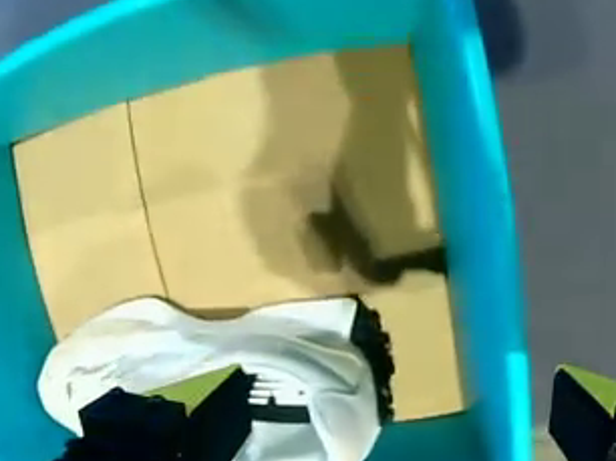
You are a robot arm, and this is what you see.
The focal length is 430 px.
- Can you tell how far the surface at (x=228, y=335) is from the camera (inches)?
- 10.5 in.
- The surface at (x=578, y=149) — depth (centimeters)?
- 25.8 cm.
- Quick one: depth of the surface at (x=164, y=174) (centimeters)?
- 30.6 cm.
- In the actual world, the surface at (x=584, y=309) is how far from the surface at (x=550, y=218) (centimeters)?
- 8.3 cm.
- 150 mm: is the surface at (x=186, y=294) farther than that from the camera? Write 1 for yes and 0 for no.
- 1
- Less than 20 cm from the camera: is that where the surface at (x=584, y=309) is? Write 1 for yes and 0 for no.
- 0
